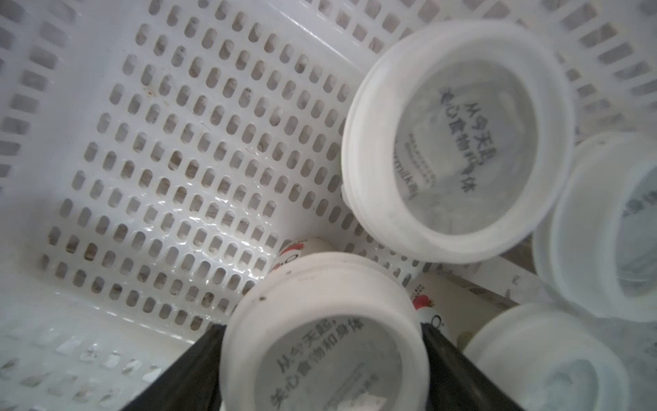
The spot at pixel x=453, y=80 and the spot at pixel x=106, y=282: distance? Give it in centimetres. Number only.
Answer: 19.3
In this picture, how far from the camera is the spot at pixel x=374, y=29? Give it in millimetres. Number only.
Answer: 116
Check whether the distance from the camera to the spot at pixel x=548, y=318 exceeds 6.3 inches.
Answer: no
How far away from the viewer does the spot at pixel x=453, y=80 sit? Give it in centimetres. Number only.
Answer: 6.3
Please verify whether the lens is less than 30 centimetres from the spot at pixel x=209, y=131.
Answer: yes
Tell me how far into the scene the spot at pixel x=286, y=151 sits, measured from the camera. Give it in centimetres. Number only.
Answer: 13.7
